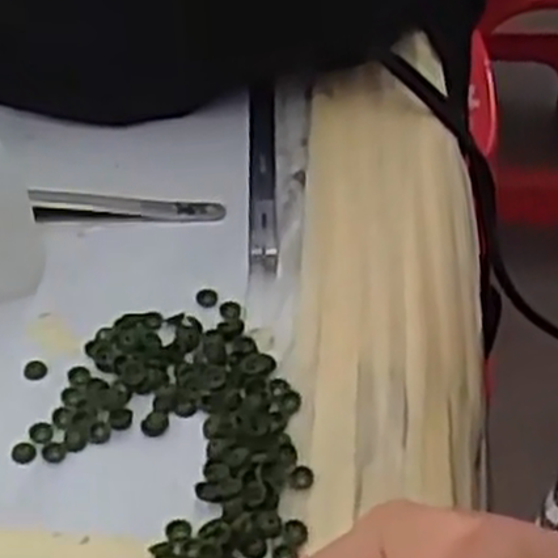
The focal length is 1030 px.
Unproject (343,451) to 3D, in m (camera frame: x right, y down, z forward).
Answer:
(0.021, 0.057, 0.338)

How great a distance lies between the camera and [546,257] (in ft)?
5.070

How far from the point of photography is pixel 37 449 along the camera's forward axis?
33.7 cm

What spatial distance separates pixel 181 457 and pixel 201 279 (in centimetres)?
8.5

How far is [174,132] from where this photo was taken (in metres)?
0.471

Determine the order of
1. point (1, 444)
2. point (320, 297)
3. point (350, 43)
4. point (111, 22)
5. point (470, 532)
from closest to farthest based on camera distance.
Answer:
point (470, 532) < point (1, 444) < point (320, 297) < point (111, 22) < point (350, 43)

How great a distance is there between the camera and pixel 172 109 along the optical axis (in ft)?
1.543

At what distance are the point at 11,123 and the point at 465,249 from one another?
8.28 inches

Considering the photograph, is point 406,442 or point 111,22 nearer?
point 406,442

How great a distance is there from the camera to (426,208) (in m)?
0.433

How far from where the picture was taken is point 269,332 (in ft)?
1.242

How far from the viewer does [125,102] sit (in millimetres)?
462

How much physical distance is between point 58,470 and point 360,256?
0.144 m

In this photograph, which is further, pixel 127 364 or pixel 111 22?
pixel 111 22

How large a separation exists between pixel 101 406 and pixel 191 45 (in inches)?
6.64

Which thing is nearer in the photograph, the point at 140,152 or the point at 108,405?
the point at 108,405

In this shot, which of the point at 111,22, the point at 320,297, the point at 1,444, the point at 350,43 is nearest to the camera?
the point at 1,444

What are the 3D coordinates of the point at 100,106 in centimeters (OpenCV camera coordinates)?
(-7.9, -7.6, 46.3)

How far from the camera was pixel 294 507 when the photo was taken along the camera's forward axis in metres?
0.322

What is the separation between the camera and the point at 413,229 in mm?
421

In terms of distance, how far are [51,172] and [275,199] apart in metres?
0.094

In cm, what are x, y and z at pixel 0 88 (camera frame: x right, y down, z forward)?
(-12.3, -8.4, 45.8)

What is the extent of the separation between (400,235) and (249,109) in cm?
9.6
